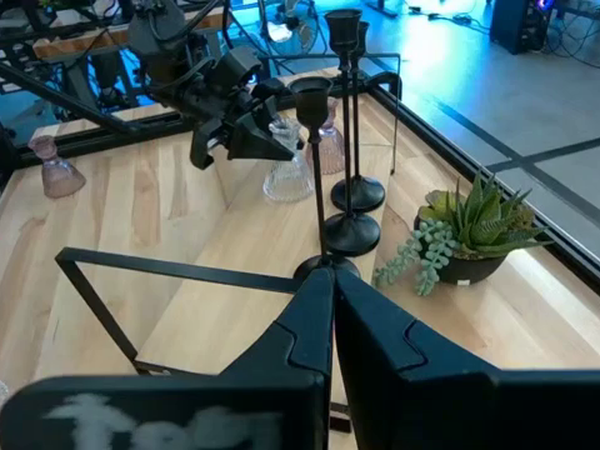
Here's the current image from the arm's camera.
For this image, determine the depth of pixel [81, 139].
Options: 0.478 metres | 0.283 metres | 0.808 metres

0.808 metres

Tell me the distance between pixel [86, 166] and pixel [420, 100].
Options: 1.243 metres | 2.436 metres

2.436 metres

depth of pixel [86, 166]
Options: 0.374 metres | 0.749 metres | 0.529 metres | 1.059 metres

0.749 metres

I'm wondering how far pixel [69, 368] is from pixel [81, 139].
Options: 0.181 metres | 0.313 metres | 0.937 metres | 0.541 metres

0.541 metres

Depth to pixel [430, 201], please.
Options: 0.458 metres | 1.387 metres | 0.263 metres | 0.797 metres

0.458 metres

